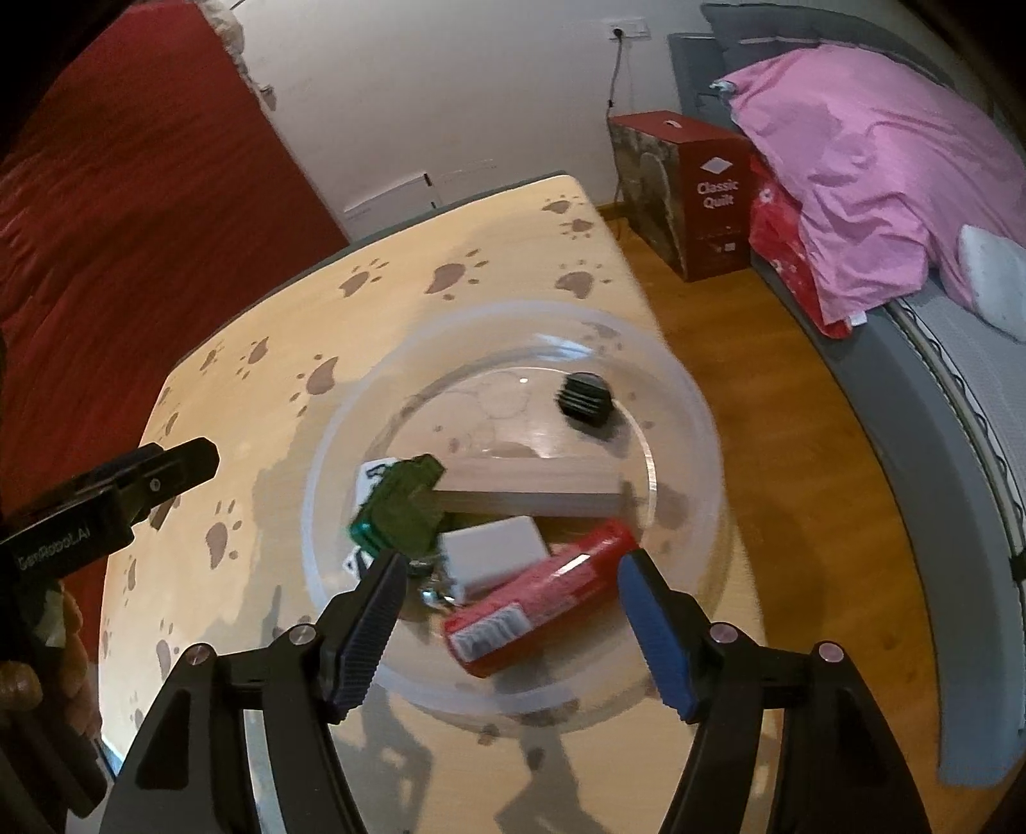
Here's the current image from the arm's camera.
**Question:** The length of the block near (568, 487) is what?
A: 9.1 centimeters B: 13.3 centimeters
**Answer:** A: 9.1 centimeters

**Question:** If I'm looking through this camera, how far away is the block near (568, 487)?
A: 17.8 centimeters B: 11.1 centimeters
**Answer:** A: 17.8 centimeters

